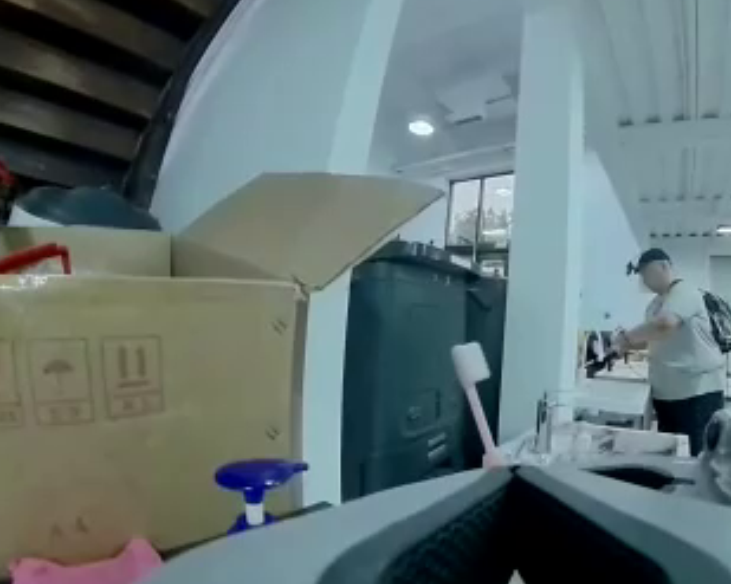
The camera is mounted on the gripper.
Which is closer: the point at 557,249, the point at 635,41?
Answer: point at 557,249
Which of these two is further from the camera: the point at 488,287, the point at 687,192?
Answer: point at 687,192
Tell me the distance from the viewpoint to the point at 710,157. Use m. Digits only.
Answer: 2.09
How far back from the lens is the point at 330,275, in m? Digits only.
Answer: 0.42
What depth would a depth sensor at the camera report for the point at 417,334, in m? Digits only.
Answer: 1.04
